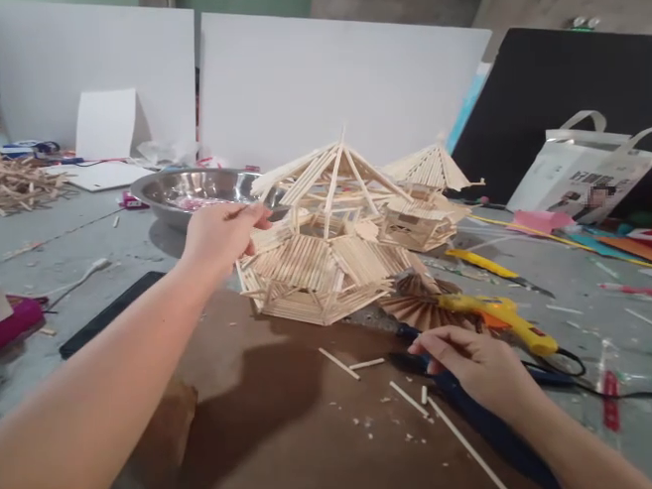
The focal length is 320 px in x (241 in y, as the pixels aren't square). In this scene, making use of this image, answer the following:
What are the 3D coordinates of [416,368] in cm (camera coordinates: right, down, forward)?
(9.3, 17.6, 37.7)

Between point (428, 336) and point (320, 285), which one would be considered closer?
point (428, 336)

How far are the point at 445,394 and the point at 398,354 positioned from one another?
0.197 ft

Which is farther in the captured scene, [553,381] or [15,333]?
[553,381]

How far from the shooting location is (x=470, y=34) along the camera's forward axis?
0.774 meters

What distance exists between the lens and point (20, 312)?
0.324 meters

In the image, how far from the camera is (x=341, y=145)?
32.9 cm

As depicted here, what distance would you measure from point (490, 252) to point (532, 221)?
0.200 meters

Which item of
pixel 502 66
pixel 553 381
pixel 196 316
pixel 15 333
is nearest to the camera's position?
pixel 196 316

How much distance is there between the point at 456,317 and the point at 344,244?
214 mm

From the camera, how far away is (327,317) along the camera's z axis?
41.5 cm

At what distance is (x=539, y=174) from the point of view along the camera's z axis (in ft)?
2.969

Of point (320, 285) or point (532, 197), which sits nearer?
point (320, 285)

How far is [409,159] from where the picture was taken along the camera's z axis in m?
0.621

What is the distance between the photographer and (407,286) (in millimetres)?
509

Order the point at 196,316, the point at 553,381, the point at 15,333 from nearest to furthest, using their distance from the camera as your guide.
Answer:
1. the point at 196,316
2. the point at 15,333
3. the point at 553,381

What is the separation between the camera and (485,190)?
1.055 meters

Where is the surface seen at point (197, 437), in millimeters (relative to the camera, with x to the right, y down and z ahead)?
(-106, 207, 271)

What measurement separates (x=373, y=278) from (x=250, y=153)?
0.869 meters

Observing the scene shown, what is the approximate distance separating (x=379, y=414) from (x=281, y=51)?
1.087 m

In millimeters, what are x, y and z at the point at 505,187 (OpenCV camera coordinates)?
(552, -242, 1031)

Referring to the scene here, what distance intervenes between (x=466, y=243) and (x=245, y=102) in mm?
834

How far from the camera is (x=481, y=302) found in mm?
461
